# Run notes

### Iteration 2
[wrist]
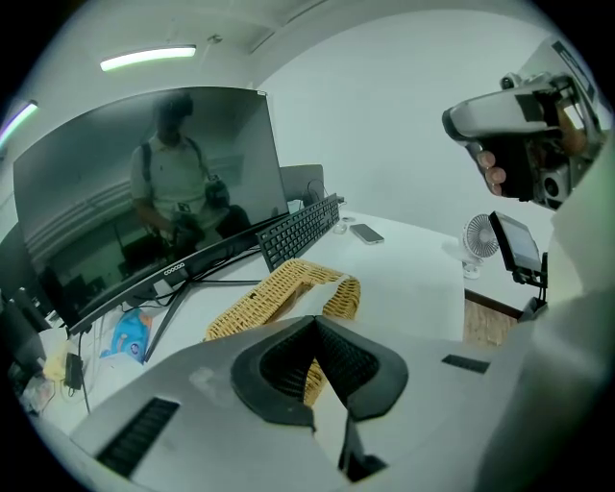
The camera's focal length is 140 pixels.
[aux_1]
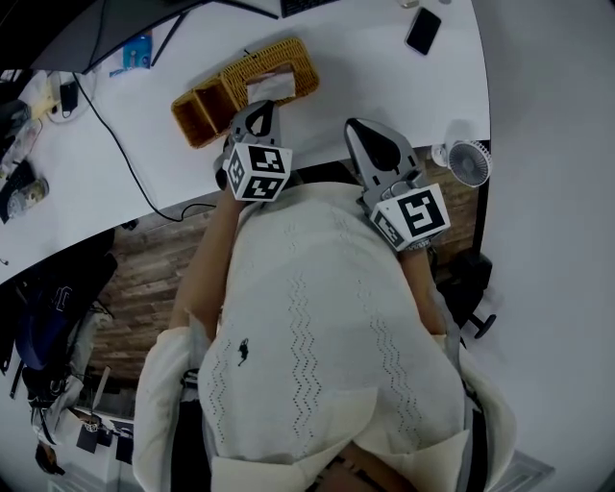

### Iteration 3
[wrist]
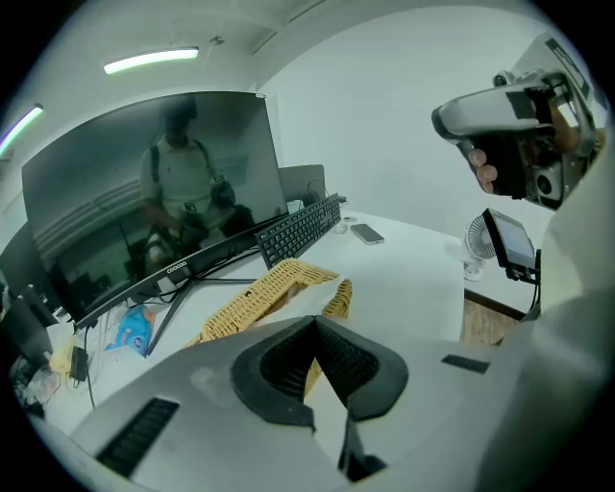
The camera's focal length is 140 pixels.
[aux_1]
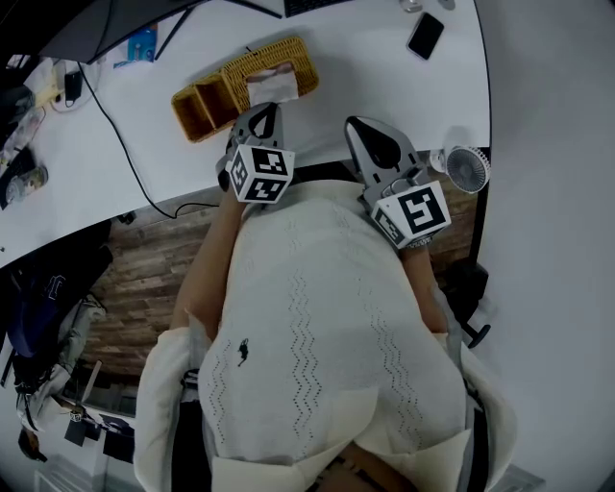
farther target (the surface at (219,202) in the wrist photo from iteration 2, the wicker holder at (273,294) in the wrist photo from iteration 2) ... The surface at (219,202) in the wrist photo from iteration 2
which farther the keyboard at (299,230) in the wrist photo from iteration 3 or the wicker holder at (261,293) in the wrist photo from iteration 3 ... The keyboard
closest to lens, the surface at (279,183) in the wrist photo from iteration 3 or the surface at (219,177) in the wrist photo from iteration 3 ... The surface at (219,177) in the wrist photo from iteration 3
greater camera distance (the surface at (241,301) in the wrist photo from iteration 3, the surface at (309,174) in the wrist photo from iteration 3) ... The surface at (309,174) in the wrist photo from iteration 3
